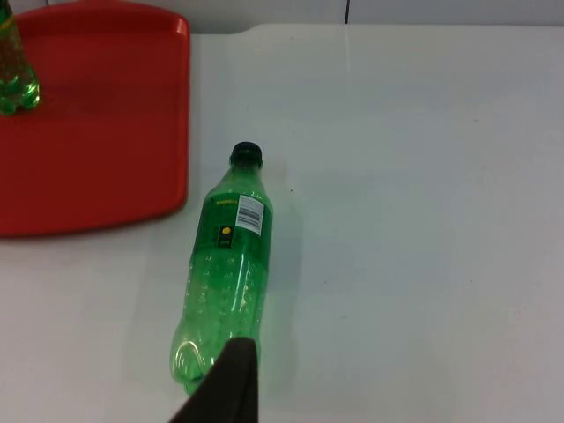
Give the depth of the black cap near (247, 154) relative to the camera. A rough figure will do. 504mm
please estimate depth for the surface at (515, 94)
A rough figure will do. 629mm
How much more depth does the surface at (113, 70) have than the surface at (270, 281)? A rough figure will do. 188mm
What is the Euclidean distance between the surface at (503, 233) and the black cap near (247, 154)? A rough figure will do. 248mm
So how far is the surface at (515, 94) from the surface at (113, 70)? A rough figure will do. 474mm
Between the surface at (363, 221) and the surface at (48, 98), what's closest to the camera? The surface at (363, 221)
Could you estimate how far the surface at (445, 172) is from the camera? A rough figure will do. 548mm
